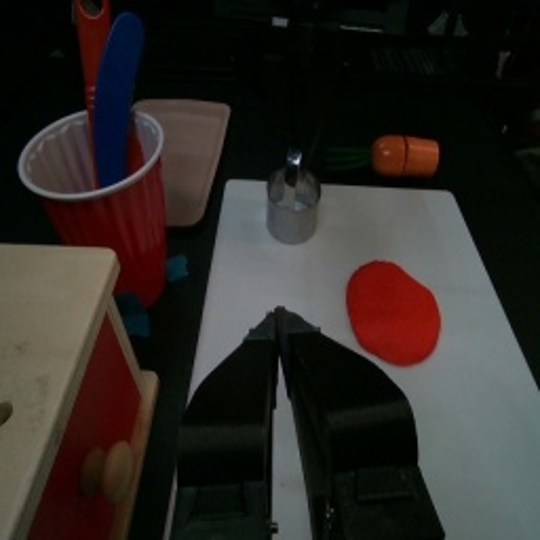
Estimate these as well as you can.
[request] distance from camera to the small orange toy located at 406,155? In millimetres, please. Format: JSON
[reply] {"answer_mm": 381}
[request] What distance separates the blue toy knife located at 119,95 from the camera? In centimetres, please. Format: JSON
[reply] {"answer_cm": 24.5}
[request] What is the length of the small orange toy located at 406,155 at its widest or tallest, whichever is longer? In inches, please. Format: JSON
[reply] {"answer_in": 3.0}
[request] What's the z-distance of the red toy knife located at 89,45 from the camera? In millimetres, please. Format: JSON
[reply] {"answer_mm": 247}
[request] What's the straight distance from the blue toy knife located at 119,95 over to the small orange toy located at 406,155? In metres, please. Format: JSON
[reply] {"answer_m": 0.304}
